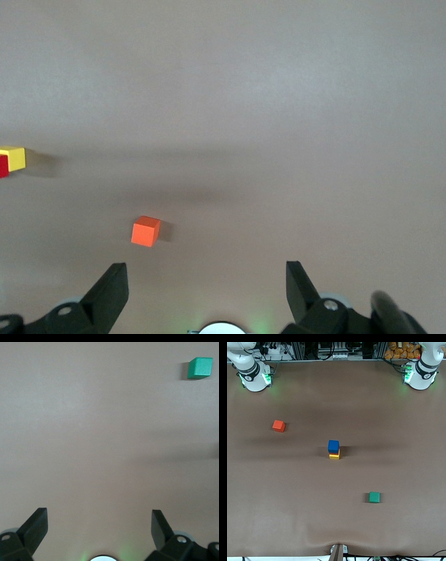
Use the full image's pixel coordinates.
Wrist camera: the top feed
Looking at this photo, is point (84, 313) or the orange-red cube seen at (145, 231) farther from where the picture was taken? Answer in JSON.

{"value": "orange-red cube seen at (145, 231)"}

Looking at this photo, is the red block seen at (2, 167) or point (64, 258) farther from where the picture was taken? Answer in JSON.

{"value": "point (64, 258)"}

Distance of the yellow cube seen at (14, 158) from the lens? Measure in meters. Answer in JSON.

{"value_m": 0.618}

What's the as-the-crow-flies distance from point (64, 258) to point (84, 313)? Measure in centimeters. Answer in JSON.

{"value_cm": 72.8}

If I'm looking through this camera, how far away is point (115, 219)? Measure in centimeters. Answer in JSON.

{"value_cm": 66.9}

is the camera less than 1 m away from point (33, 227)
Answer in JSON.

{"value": true}

